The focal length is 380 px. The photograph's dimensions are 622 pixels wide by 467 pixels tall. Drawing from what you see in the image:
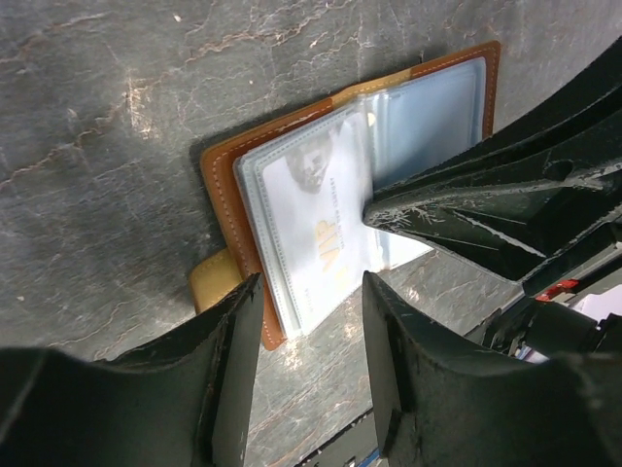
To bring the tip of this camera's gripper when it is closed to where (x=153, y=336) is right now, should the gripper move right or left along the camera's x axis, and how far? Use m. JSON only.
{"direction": "left", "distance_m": 0.059}

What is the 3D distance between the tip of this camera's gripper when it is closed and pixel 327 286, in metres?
0.035

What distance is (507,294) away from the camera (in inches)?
15.64

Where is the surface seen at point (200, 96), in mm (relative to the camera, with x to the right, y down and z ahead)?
(-37, -44, 120)

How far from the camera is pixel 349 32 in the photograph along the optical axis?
14.7 centimetres

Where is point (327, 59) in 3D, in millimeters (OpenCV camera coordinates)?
(4, -67, 145)

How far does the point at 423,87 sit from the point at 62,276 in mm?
159

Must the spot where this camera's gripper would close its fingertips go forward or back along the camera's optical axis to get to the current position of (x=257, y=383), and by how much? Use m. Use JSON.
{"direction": "forward", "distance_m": 0.041}

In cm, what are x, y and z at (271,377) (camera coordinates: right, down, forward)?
(-2.3, 7.3, 19.6)

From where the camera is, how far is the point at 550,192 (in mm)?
153

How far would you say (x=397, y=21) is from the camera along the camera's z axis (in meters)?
0.161

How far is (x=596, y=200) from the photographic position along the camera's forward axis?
0.467 feet

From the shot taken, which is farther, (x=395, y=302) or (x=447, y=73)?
(x=447, y=73)

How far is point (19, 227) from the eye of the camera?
0.102 m

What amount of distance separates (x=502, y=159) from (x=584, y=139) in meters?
0.029

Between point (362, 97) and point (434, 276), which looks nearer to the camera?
point (362, 97)

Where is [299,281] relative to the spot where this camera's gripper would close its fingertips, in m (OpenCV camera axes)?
(-0.006, 0.001, 0.020)

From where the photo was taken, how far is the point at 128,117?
10.9 centimetres

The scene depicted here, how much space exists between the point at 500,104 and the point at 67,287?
250mm

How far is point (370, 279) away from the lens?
13.7 cm

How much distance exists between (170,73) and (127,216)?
0.150ft

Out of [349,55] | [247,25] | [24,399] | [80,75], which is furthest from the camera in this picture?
[349,55]

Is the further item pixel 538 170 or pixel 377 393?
pixel 538 170

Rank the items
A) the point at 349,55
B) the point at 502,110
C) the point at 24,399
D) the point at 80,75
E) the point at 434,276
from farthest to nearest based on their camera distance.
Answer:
the point at 434,276 → the point at 502,110 → the point at 349,55 → the point at 80,75 → the point at 24,399

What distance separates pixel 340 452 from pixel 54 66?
0.943ft

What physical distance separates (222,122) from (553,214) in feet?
0.460

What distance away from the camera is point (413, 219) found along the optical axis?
0.175 meters
